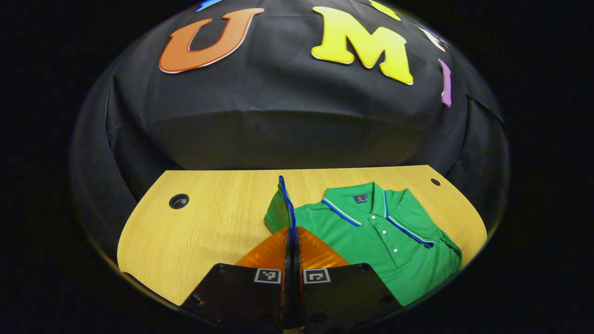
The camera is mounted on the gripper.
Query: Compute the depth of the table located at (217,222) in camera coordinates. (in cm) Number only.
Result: 21.3
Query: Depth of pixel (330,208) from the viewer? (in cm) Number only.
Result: 27.3
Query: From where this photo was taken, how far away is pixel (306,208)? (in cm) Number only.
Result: 27.1
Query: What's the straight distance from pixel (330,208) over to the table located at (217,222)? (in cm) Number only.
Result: 20.9
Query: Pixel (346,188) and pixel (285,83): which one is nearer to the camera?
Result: pixel (285,83)
